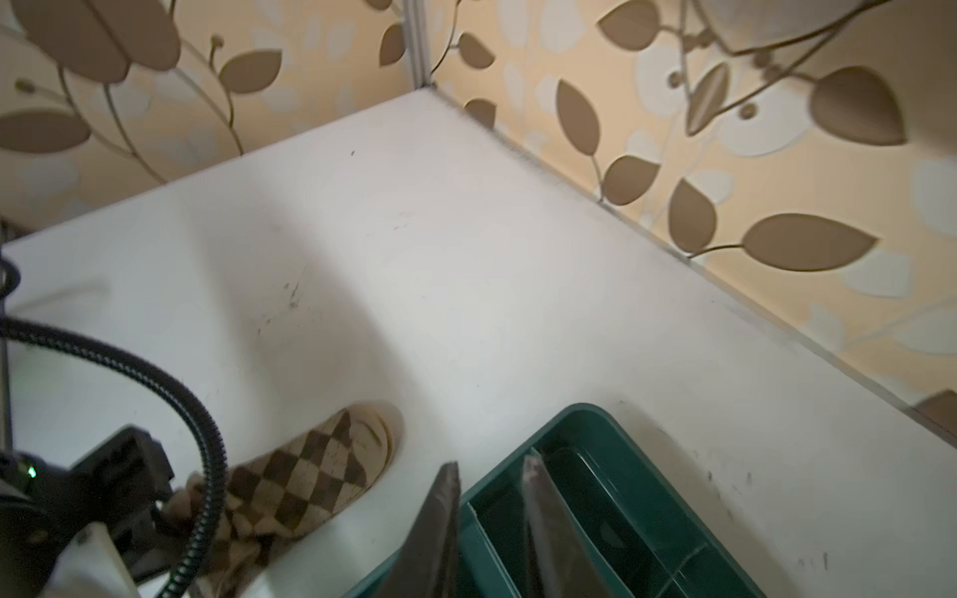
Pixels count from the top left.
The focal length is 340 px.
Query: Starting from the centre of the picture, which direction leads away from the tan argyle sock at [294, 487], right or left?
[A] left
[B] right
Result: [B]
Query: If a hand at the photo's centre retreats from the tan argyle sock at [294, 487], does it go right or left?
[A] left
[B] right
Result: [B]
